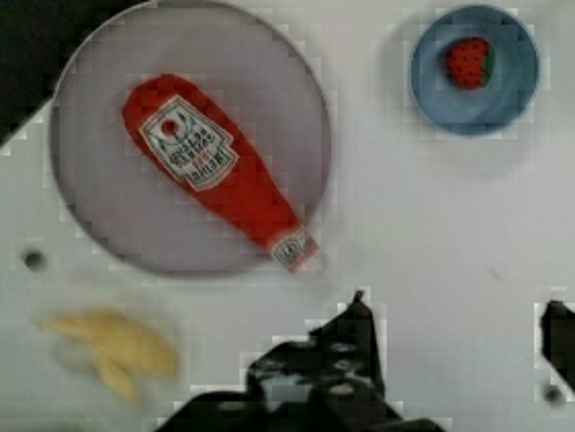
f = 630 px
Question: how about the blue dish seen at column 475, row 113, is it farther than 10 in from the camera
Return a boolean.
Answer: true

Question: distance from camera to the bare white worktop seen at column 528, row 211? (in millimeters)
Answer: 551

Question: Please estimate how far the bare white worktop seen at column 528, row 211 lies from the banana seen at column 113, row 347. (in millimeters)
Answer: 383

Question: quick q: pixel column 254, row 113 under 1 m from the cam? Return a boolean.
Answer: true

